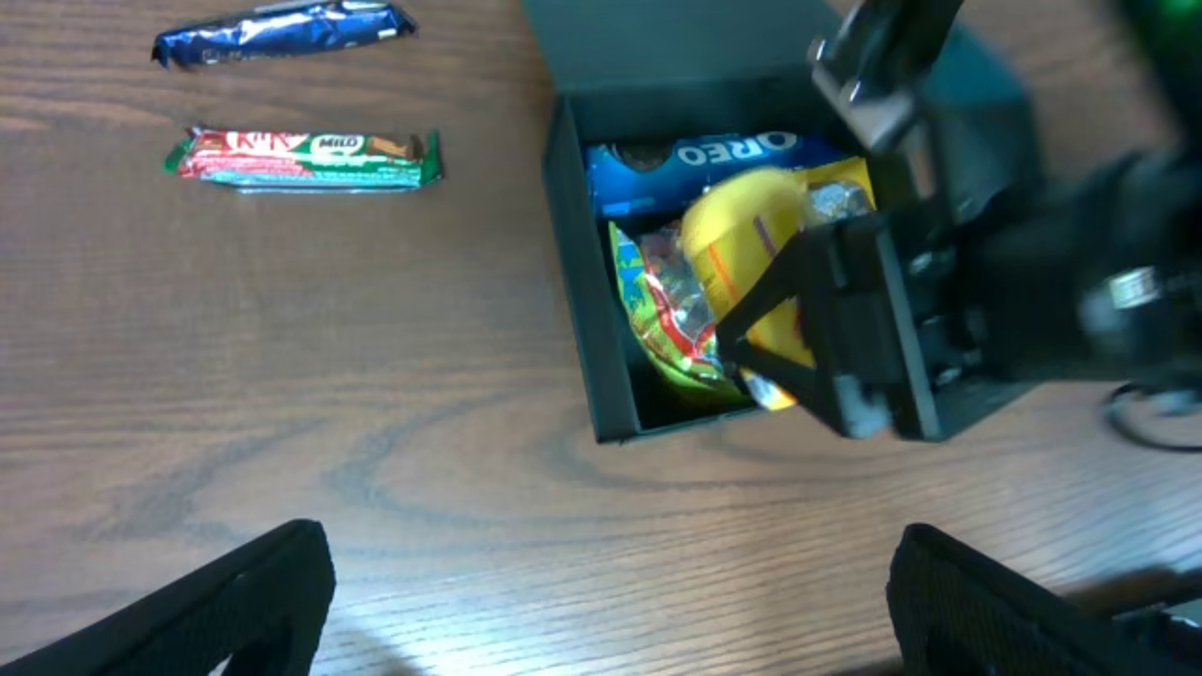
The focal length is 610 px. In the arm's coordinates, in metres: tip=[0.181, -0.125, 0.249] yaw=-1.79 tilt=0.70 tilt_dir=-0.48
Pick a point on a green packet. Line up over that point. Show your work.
Green packet: at (252, 160)
Where the gripper would land: (501, 495)
Gap right in the image ≈ -0.143 m
Gap up in the image ≈ 0.174 m
Image right, in the arm's axes = (cos(yaw), sin(yaw)) = (cos(-1.79), sin(-1.79)) = (-0.217, -0.976)
Image up, in the arm's axes = (-sin(yaw), cos(yaw)) = (0.976, -0.217)
Move = gap right · image right + gap up · image up = -0.143 · (-0.217, -0.976) + 0.174 · (0.976, -0.217) = (0.201, 0.102) m
Target = tip + move = (0.181, -0.125) + (0.201, 0.102) = (0.382, -0.023) m
Length of the move = √(0.201² + 0.102²) = 0.225 m
Lined up already (within 0.02 m)? 0.225 ≥ 0.02, so no
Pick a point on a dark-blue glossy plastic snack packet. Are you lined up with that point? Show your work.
Dark-blue glossy plastic snack packet: at (290, 29)
Where the gripper would land: (501, 495)
Gap right in the image ≈ -0.136 m
Gap up in the image ≈ 0.259 m
Image right, in the arm's axes = (cos(yaw), sin(yaw)) = (cos(-1.79), sin(-1.79)) = (-0.217, -0.976)
Image up, in the arm's axes = (-sin(yaw), cos(yaw)) = (0.976, -0.217)
Move = gap right · image right + gap up · image up = -0.136 · (-0.217, -0.976) + 0.259 · (0.976, -0.217) = (0.282, 0.077) m
Target = tip + move = (0.181, -0.125) + (0.282, 0.077) = (0.463, -0.048) m
Length of the move = √(0.282² + 0.077²) = 0.292 m
Lined up (within 0.02 m)? 0.292 ≥ 0.02, so no
